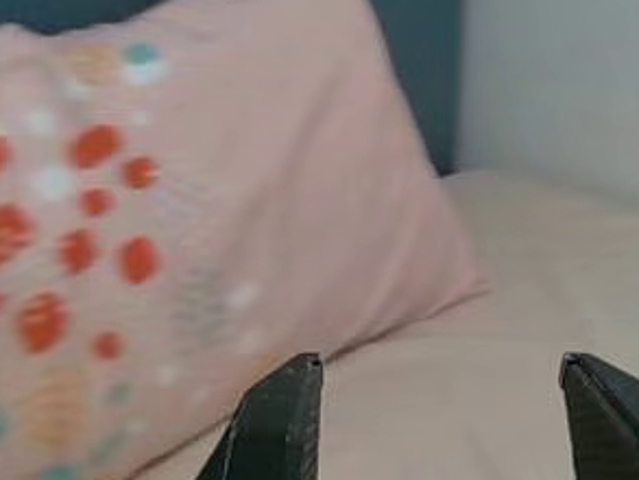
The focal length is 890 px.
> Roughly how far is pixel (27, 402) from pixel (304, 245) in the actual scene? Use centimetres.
25.0 cm
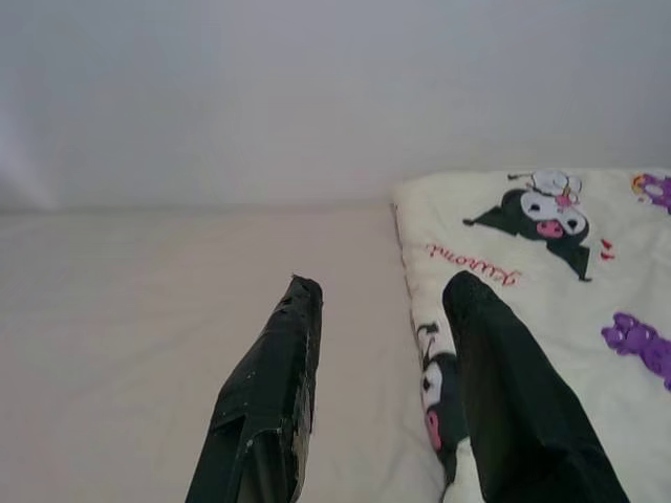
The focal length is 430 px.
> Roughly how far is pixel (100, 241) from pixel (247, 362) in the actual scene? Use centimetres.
88.0 cm
